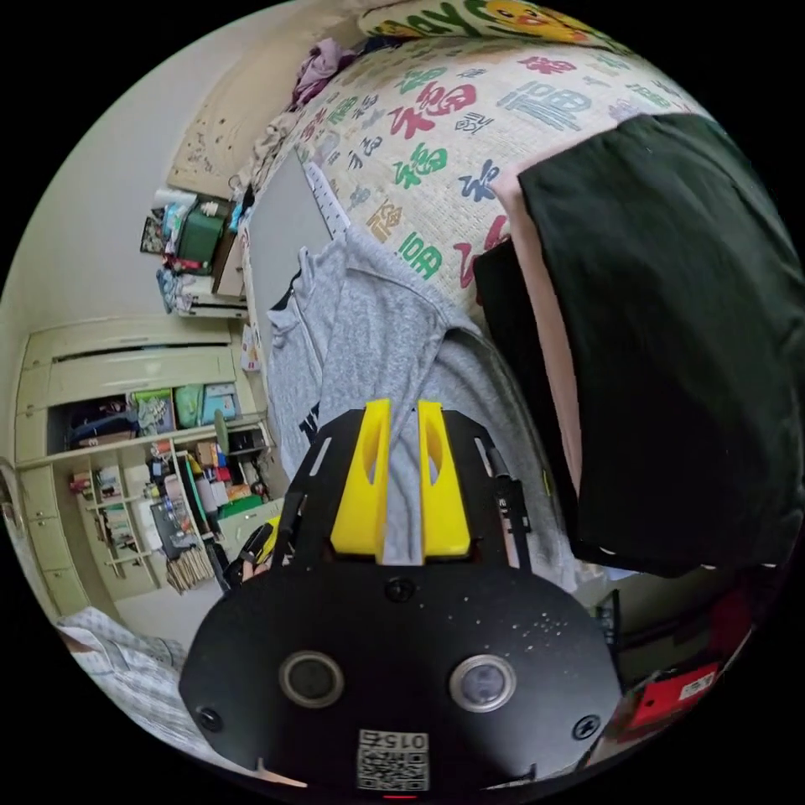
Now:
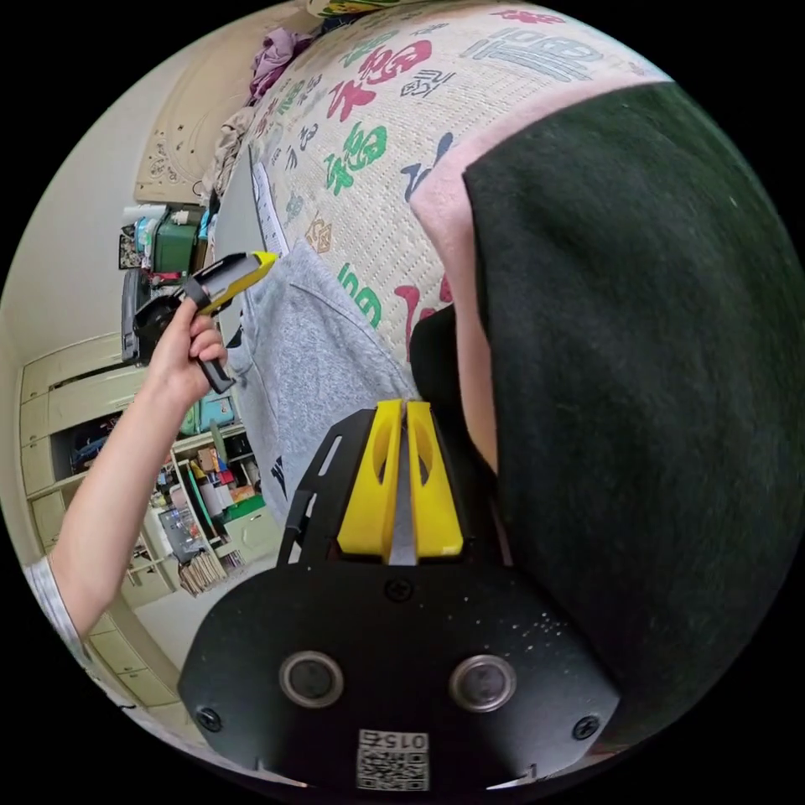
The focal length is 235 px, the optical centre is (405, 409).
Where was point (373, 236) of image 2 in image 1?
[438, 214]
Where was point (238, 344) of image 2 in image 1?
[283, 307]
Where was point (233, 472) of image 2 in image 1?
[230, 470]
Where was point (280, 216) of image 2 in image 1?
[343, 203]
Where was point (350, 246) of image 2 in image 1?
[418, 221]
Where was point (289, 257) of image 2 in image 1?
[357, 230]
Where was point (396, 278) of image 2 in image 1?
[454, 239]
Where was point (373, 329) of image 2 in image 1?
[435, 271]
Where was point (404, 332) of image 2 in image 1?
[459, 270]
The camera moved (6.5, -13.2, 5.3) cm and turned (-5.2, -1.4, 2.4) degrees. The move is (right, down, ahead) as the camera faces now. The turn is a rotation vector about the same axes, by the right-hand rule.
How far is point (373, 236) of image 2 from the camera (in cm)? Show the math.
Same point in image 1: (438, 214)
Lens distortion: too large to triangulate
Depth by eye ≈ 17.0 cm
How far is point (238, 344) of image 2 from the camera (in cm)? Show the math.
Same point in image 1: (283, 307)
Lens distortion: too large to triangulate
Depth by eye ≈ 41.9 cm
